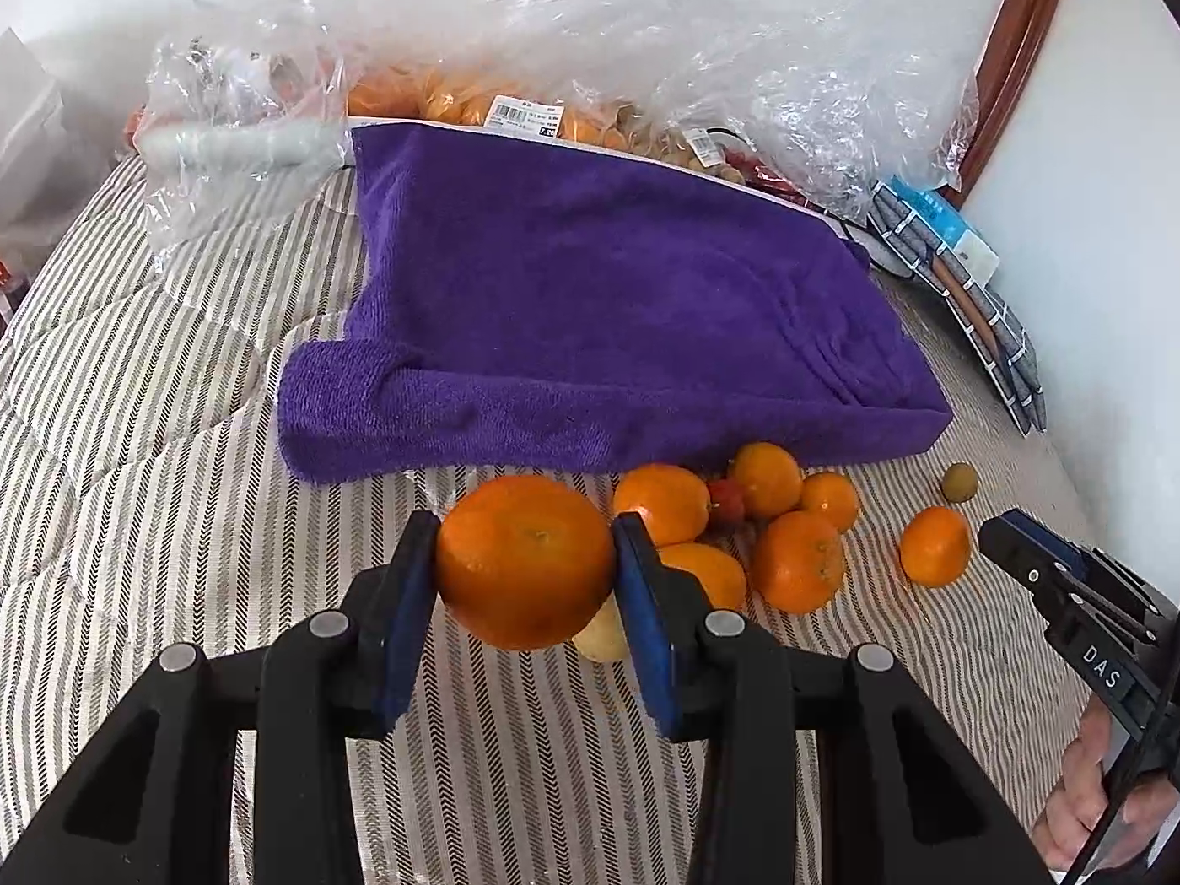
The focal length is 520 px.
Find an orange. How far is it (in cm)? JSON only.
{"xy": [525, 560], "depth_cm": 9.9}
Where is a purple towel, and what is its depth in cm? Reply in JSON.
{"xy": [568, 309], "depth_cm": 26.0}
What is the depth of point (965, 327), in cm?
35.8
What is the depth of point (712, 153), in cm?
38.7
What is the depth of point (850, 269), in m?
0.331
